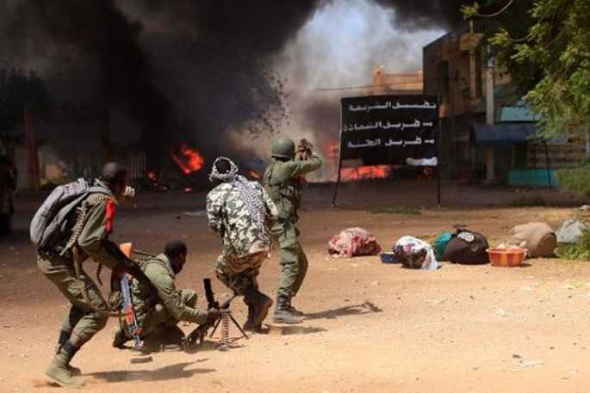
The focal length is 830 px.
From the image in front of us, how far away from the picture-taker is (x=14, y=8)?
31.8 m

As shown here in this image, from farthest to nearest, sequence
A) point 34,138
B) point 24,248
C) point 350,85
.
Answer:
1. point 350,85
2. point 34,138
3. point 24,248

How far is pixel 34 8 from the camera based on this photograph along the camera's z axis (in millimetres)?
31391

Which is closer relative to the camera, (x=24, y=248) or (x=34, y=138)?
(x=24, y=248)

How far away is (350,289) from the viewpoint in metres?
8.07

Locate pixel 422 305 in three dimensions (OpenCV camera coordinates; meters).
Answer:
(1.07, 0.92, 7.02)

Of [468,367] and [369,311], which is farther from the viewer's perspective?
[369,311]

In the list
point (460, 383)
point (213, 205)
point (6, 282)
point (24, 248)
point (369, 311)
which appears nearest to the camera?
point (460, 383)

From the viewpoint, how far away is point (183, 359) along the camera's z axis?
5477 mm

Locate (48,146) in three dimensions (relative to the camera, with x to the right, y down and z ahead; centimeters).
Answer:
(-1017, -206, 3444)

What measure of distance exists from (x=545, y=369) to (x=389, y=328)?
1515 millimetres

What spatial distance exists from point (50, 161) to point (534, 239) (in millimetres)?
28839

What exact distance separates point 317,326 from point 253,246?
1068 millimetres

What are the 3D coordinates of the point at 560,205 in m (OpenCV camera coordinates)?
(5.99, 0.21, 18.83)

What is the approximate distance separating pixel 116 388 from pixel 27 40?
30650 millimetres

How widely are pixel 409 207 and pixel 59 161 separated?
20.3m

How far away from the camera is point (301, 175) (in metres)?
6.64

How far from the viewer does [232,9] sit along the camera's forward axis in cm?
3077

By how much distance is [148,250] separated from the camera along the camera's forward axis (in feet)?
37.2

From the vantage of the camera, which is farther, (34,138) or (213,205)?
(34,138)

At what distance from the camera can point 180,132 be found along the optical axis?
3191cm

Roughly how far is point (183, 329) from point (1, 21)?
29.7 metres

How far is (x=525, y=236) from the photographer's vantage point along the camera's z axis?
9.71 metres
